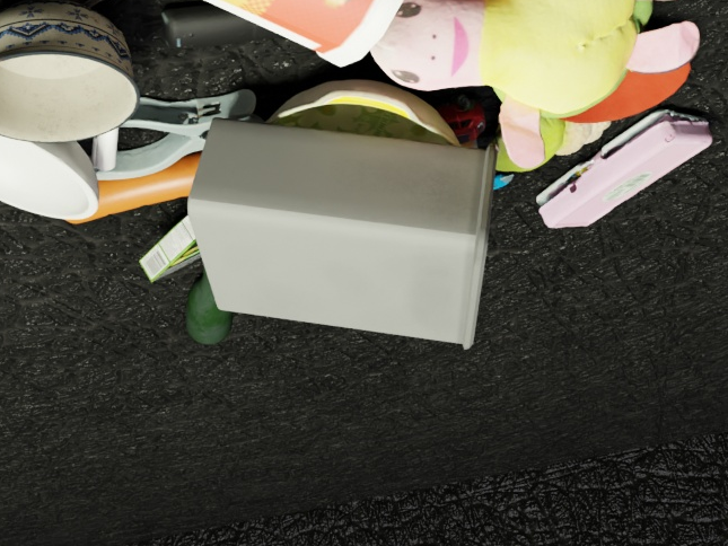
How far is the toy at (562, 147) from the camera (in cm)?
95.3
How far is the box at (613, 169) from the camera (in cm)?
105.9
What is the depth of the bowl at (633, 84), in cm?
87.3
